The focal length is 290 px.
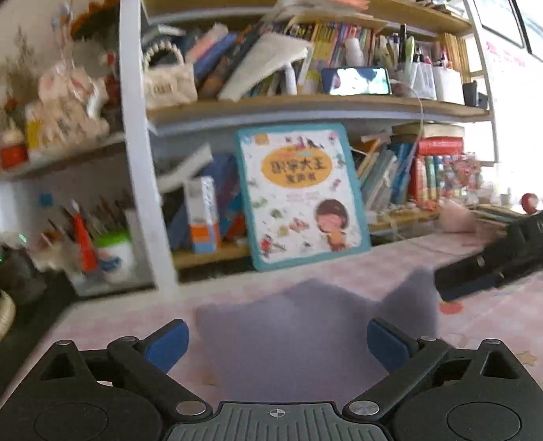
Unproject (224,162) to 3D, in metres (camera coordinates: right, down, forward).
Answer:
(-0.099, -0.122, 0.610)

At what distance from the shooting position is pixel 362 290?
16.50 inches

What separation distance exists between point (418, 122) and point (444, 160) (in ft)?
0.423

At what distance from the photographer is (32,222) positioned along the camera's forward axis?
2.077ft

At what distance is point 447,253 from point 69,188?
3.191ft

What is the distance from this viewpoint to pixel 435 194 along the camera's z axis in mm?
732

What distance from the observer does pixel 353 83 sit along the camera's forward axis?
591mm

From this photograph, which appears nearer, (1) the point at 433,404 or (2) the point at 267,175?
(1) the point at 433,404

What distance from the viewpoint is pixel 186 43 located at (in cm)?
50.6

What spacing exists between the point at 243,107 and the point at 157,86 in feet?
0.575

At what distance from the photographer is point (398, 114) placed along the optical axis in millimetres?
699

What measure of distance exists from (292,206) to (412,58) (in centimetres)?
46.4

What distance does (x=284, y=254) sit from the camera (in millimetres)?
558

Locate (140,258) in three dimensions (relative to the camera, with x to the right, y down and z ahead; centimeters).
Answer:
(-27.6, 7.4, 57.3)

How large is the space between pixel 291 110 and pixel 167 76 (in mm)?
281

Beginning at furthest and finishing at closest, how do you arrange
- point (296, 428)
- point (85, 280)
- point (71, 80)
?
point (85, 280)
point (71, 80)
point (296, 428)

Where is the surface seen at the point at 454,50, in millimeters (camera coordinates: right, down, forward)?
(549, -541, 665)

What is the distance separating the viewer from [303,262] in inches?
22.06

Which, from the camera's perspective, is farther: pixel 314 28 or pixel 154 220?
pixel 314 28

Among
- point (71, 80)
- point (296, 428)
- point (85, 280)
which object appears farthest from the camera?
point (85, 280)

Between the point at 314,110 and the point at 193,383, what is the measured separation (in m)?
0.609

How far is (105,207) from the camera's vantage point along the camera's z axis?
67.0 centimetres

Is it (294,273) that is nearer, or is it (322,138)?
(294,273)
